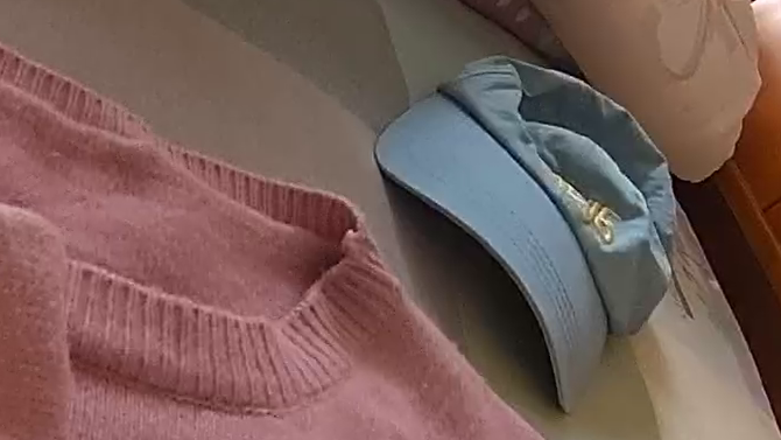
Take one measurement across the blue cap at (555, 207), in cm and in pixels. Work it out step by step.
Physical size ≈ 16.1 cm
Edges: (457, 77), (643, 322)
Apparent size = sqrt((643 - 457)^2 + (322 - 77)^2) = 308 px
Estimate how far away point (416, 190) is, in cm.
34.5
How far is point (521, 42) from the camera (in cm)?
66.4
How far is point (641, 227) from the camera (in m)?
0.423
